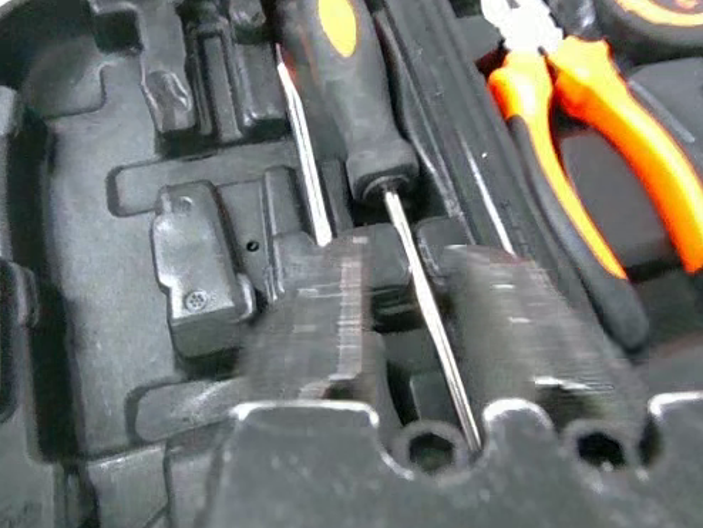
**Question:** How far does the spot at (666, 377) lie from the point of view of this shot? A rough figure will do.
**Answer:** 0.14 m.

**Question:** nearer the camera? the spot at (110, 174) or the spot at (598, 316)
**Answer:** The spot at (598, 316).

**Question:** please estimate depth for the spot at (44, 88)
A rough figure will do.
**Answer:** 0.19 m.

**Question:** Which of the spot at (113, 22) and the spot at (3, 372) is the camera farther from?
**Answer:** The spot at (113, 22).

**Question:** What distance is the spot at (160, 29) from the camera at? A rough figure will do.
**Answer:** 0.19 m.

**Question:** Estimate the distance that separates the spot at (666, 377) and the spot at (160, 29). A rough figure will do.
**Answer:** 0.19 m.

